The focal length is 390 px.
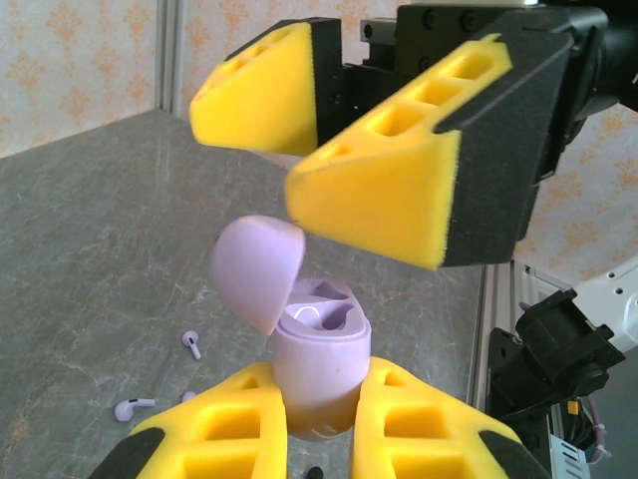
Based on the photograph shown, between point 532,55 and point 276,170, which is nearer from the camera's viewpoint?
point 532,55

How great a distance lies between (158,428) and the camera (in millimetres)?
61

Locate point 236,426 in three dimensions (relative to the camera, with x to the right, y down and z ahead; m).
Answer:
(-0.014, 0.033, 0.068)

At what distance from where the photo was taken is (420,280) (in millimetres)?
601

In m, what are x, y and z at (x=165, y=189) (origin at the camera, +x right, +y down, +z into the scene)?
(-0.229, -0.079, 0.604)

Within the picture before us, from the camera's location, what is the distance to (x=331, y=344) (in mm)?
71

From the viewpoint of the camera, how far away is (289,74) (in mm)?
158

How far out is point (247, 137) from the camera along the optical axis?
0.528ft

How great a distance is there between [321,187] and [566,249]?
0.731 meters

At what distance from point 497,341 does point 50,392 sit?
1.707 feet

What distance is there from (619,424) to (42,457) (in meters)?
0.644

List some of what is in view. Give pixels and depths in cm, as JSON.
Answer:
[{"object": "table", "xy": [90, 249], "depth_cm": 47.1}, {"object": "lilac charging case", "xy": [317, 359], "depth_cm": 7.2}]

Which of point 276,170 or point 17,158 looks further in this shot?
point 276,170

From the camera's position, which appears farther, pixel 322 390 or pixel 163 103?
pixel 163 103

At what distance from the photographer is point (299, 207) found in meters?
0.093

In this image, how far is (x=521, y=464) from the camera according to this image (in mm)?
54

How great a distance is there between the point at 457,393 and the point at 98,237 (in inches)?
18.81

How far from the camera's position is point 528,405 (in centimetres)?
43.3
